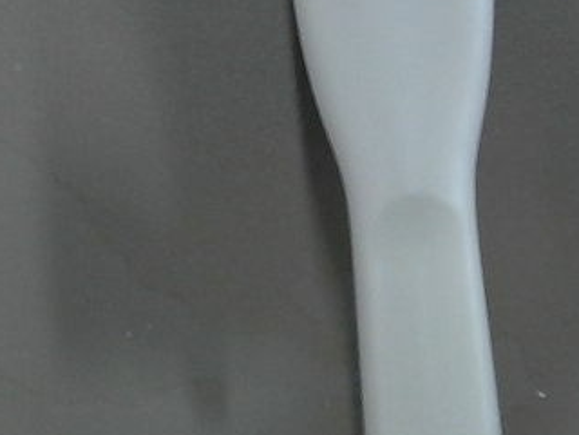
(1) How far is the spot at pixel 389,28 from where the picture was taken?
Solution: Roughly 154 millimeters
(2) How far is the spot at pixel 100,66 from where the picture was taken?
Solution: Roughly 208 millimeters
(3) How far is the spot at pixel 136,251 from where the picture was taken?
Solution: Roughly 213 millimeters
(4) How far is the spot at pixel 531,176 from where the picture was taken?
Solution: Roughly 205 millimeters
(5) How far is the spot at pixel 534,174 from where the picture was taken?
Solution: Roughly 205 millimeters
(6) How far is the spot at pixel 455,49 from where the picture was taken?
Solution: Roughly 155 millimeters
